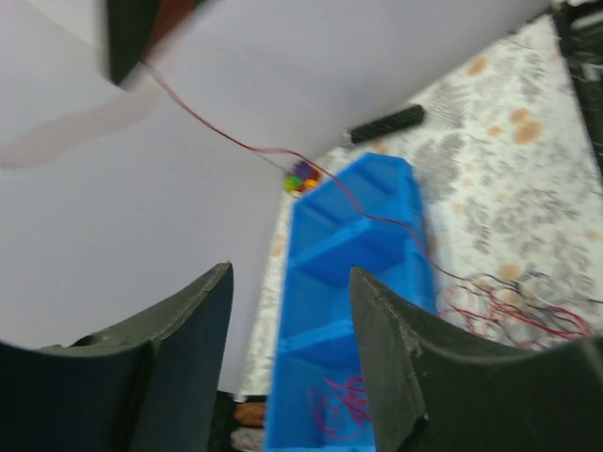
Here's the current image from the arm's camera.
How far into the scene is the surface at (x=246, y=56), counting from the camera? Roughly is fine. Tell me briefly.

From the lens, the surface at (x=246, y=56) is about 0.83 m away.

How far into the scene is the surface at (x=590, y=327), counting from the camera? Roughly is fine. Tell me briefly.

From the lens, the surface at (x=590, y=327) is about 0.38 m away.

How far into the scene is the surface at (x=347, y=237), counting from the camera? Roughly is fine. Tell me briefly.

From the lens, the surface at (x=347, y=237) is about 0.58 m away.

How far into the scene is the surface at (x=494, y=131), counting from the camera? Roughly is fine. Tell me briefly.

From the lens, the surface at (x=494, y=131) is about 0.58 m away.

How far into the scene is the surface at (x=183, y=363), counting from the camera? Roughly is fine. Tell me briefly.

From the lens, the surface at (x=183, y=363) is about 0.09 m away.

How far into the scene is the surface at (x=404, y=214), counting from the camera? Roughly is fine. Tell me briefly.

From the lens, the surface at (x=404, y=214) is about 0.57 m away.

